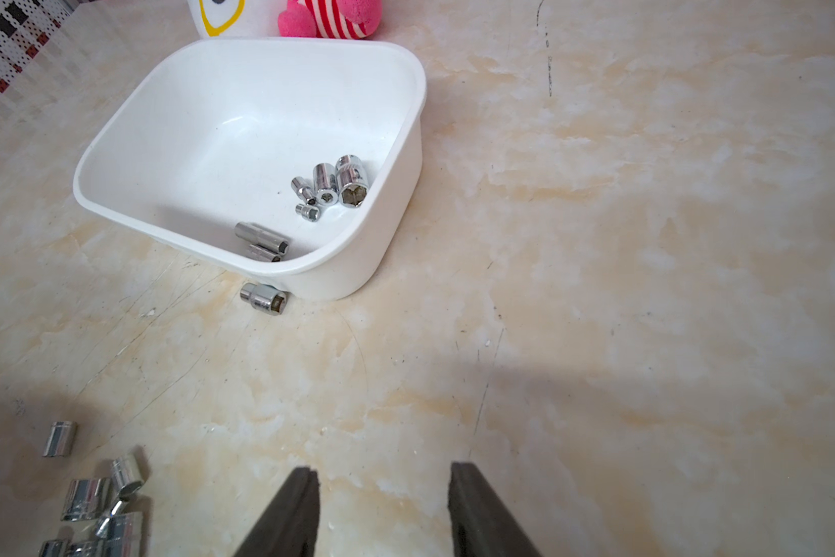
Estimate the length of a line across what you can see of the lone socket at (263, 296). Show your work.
True size ≈ 3.3 cm
Endpoints: (241, 289), (284, 304)
Size in pixels = √((284 − 241)² + (304 − 289)²) = 46 px
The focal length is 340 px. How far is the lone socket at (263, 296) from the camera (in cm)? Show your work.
Distance = focal length × true size ÷ size in pixels = 340 × 3.3 ÷ 46 = 24.4 cm
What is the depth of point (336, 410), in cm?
20.3
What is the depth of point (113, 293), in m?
0.288
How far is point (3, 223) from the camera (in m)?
0.373
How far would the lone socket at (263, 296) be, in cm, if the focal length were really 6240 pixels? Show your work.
Distance = focal length × true size ÷ size in pixels = 6240 × 3.3 ÷ 46 = 447.7 cm
